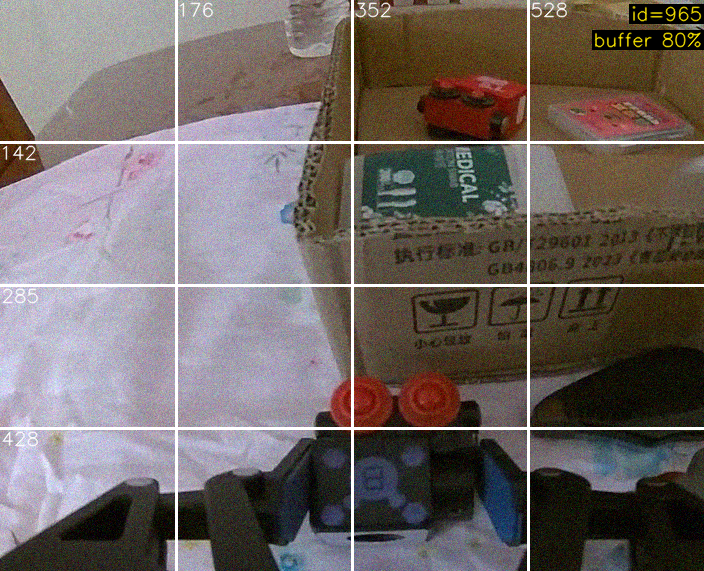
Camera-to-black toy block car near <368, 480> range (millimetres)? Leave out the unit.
122
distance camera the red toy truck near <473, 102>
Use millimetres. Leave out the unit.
241
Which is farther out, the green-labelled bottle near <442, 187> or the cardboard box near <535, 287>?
green-labelled bottle
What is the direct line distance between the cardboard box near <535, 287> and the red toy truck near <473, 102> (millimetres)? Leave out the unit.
145
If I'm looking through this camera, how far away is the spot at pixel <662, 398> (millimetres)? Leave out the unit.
145
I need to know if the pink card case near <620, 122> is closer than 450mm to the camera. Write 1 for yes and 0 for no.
1
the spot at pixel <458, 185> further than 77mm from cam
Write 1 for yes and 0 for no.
1
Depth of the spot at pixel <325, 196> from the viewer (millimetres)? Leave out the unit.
149
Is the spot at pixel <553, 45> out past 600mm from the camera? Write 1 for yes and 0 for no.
0
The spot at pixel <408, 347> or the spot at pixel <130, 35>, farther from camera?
spot at pixel <130, 35>
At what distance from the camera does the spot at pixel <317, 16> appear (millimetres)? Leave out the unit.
398
